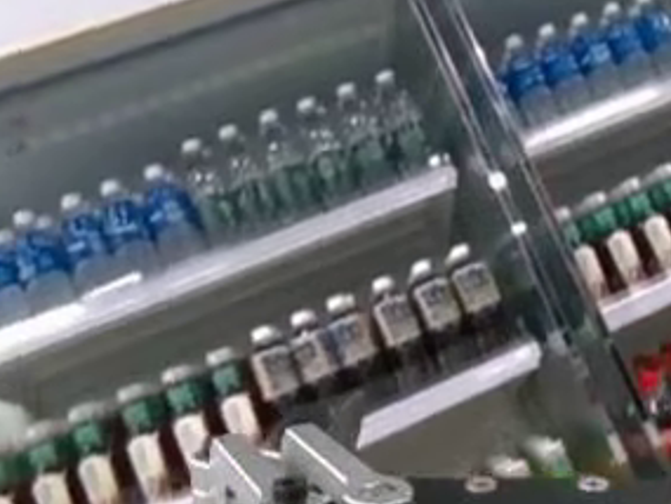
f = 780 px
Along the viewing direction, how far away is the point at (566, 163) in metres?

1.46m.

Has the point at (260, 302) got more than 3m of space between it and the camera?

No.

From the viewpoint of this shot, is the point at (396, 100) under 0.6m away?

No.

Of the point at (295, 297) and the point at (234, 363), which lies nearer to the camera?

The point at (234, 363).

Is the camera more than 3m away from the point at (116, 48)?

No.

